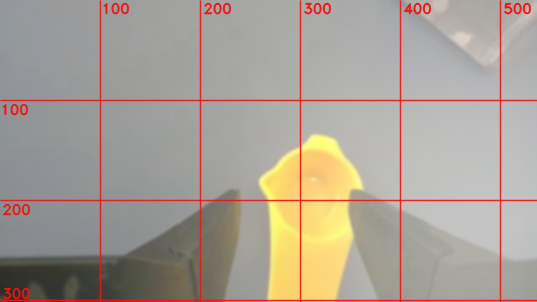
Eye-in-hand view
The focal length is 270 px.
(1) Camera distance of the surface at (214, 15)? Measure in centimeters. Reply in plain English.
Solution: As far as I can tell, the surface at (214, 15) is 20.9 cm from the camera.
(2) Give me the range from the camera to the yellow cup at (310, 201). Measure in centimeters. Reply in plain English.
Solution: In this image, the depth of the yellow cup at (310, 201) is roughly 15.9 cm.
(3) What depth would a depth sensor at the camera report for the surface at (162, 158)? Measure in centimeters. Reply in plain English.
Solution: The camera's distance to the surface at (162, 158) comes out to 17.1 cm.
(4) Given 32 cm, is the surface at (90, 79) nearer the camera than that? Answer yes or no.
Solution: Yes.
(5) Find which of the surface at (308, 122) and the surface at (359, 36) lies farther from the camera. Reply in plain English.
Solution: Given the surface at (308, 122) and the surface at (359, 36), the farther one from the lens is the surface at (359, 36).
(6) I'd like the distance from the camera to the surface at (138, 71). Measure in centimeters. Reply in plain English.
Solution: Along the camera's viewing axis, the surface at (138, 71) is 19.1 cm out.
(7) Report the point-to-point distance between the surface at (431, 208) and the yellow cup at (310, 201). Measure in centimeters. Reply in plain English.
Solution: The surface at (431, 208) and the yellow cup at (310, 201) are 8.2 cm apart.
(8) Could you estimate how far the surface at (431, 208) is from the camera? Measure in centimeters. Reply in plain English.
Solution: The camera sees the surface at (431, 208) at a depth of 17.4 cm.
